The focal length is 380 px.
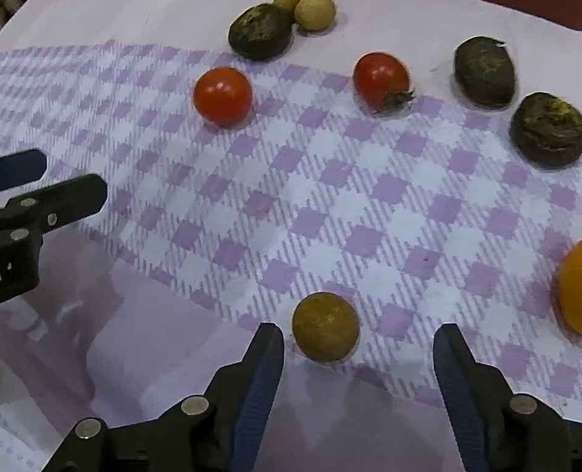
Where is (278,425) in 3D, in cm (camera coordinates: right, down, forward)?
(-0.7, 7.4, 13.6)

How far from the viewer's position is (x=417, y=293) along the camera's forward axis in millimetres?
141

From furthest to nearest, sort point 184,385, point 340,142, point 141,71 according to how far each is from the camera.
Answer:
point 141,71 → point 340,142 → point 184,385

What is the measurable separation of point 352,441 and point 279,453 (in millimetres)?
29

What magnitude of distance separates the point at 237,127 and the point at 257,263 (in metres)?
0.077

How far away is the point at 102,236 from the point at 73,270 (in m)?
0.027

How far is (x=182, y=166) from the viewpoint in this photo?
0.192 metres

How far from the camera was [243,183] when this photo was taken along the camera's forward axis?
0.179 m

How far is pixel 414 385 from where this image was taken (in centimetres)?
12.9

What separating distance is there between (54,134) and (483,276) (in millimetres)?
290

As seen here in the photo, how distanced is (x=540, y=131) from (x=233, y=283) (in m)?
0.151

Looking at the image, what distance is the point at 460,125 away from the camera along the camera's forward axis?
16.4 centimetres

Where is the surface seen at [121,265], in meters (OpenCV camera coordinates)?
(-0.087, 0.015, 0.179)

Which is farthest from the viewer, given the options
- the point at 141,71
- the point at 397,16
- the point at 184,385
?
the point at 141,71

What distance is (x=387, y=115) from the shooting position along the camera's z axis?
17.5cm

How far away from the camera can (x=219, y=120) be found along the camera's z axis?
185mm

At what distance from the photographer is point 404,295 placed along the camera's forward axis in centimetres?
14.2

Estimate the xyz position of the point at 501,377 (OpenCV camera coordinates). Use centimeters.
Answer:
(5.1, 3.6, 7.9)

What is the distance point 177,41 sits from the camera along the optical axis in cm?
24.0

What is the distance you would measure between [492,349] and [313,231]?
88 millimetres

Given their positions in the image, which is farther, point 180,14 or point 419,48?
point 180,14

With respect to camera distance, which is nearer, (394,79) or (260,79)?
(394,79)

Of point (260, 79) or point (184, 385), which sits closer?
point (184, 385)
